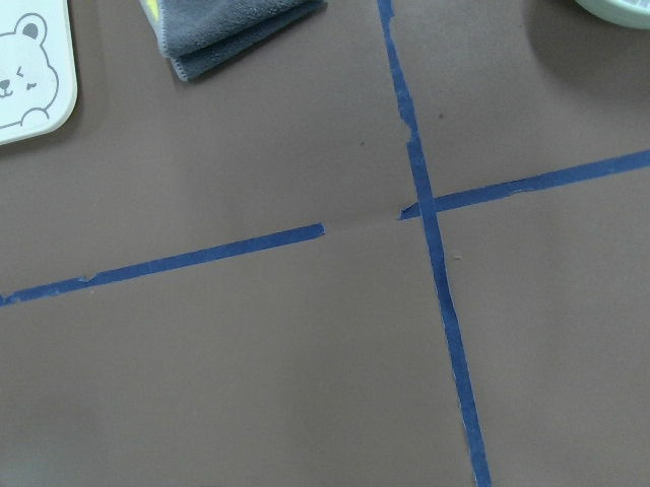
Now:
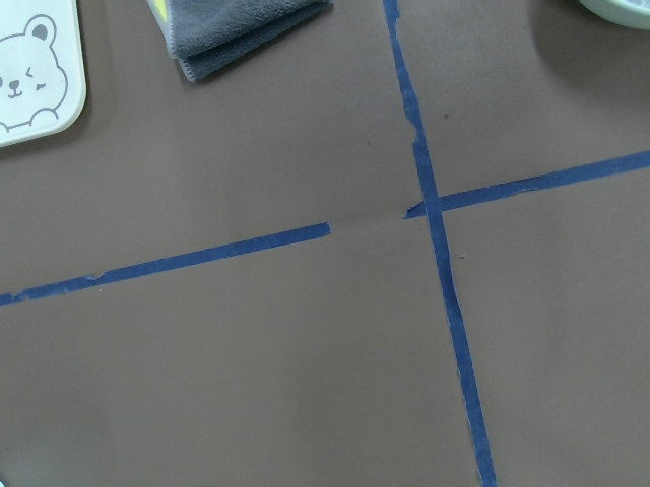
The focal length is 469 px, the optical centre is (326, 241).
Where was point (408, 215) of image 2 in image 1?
[403, 216]
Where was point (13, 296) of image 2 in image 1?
[4, 298]
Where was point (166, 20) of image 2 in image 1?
[157, 19]
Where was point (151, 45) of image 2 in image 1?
[143, 44]
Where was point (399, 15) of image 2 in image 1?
[393, 14]
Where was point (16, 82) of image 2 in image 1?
[7, 81]
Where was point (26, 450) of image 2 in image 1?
[18, 454]
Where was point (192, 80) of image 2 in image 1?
[184, 79]
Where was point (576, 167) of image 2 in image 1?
[571, 168]
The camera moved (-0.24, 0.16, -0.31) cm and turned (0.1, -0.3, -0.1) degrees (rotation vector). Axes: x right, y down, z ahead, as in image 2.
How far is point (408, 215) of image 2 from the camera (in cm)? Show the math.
In image 1: (403, 216)
Lens distortion: small
Without the rotation = (403, 216) rotated by (-0.1, 0.3, 0.1) degrees = (406, 217)
Disparity in x = 406 - 408 = -2 px, too small to triangulate
Depth by eye ≈ 32.0 cm
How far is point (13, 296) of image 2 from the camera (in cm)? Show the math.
In image 1: (4, 298)
Lens distortion: small
Without the rotation = (4, 298) rotated by (-0.1, 0.3, 0.1) degrees = (7, 298)
Disparity in x = 7 - 13 = -6 px, too small to triangulate
Depth by eye ≈ 39.1 cm
